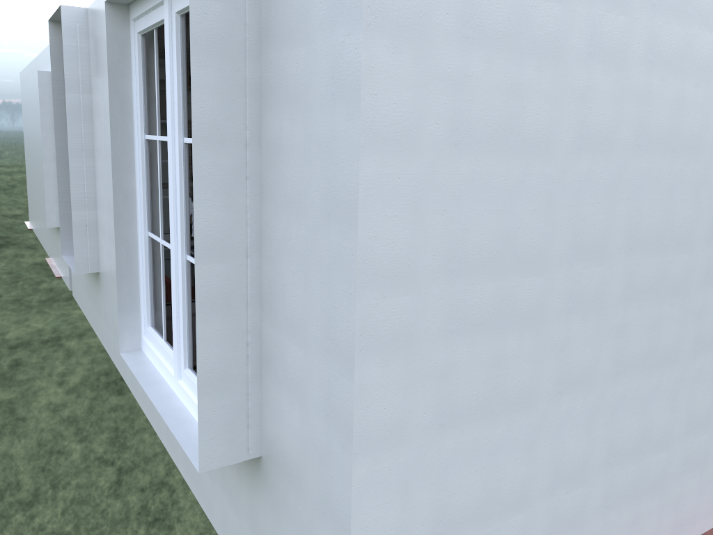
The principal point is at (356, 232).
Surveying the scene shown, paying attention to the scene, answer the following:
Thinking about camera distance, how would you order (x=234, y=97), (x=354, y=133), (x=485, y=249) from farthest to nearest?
(x=234, y=97) → (x=485, y=249) → (x=354, y=133)

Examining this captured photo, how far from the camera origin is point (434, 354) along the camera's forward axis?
2.01 m

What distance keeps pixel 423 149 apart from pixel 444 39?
13.1 inches

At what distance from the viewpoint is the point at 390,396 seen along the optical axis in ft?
6.35

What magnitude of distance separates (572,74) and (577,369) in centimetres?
113

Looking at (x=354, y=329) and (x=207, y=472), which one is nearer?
(x=354, y=329)

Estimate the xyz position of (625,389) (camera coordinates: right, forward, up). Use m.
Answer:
(1.14, 2.62, -0.66)

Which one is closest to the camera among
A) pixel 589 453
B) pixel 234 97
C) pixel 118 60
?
pixel 234 97

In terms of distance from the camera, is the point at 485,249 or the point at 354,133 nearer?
the point at 354,133

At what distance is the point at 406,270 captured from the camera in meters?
1.90

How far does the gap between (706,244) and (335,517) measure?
2019 millimetres

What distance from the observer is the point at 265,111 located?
89.4 inches

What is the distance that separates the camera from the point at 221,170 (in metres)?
2.26

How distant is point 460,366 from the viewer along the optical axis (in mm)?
2079

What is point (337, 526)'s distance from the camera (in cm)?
201

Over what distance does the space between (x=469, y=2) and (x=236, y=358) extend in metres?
1.54

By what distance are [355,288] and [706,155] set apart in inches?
71.7

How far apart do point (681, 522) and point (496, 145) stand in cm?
231

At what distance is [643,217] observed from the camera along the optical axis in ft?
8.21

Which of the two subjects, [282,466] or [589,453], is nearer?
[282,466]

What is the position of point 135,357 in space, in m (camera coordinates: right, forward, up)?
(-1.28, 3.58, -0.72)

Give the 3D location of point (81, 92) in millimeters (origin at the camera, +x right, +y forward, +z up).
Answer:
(-2388, 5346, 1214)

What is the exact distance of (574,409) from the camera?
2.45 meters
